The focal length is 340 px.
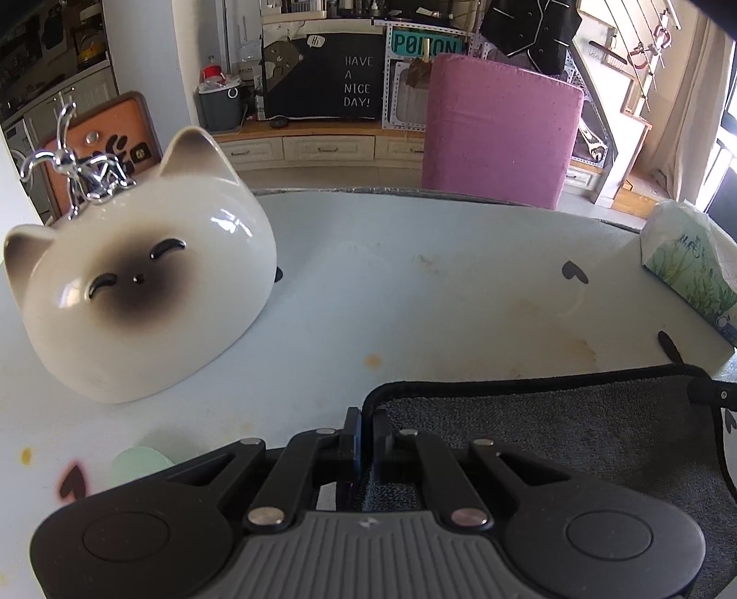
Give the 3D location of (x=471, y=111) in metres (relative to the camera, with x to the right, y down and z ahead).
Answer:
(0.445, -0.953, 1.188)

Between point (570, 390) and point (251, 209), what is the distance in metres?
0.221

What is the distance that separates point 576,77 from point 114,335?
2016 mm

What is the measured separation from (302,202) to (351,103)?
1.564 meters

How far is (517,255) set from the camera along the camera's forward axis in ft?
0.857

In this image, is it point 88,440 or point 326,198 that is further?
point 326,198

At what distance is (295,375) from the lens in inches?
7.56

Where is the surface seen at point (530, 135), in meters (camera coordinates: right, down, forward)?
(0.755, -0.925, 1.258)

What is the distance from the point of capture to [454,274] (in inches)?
9.57

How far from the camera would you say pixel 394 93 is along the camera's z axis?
135.0 centimetres

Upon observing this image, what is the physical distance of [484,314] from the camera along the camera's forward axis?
22.3cm

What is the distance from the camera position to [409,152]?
1614mm

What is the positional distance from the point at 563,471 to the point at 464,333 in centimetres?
14.8

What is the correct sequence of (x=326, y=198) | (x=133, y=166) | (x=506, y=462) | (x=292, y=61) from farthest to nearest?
(x=292, y=61) > (x=326, y=198) > (x=133, y=166) > (x=506, y=462)

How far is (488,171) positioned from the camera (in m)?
1.400

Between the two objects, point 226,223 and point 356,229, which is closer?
point 226,223

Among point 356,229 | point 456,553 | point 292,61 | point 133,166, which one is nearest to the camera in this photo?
point 456,553

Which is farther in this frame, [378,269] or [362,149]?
[362,149]

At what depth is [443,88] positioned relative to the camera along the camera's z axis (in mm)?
1129

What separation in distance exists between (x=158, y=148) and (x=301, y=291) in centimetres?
13.5

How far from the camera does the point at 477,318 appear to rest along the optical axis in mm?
221

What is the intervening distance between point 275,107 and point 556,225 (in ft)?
5.676

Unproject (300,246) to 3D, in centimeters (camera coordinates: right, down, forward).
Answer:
(-5.1, -6.8, 25.3)
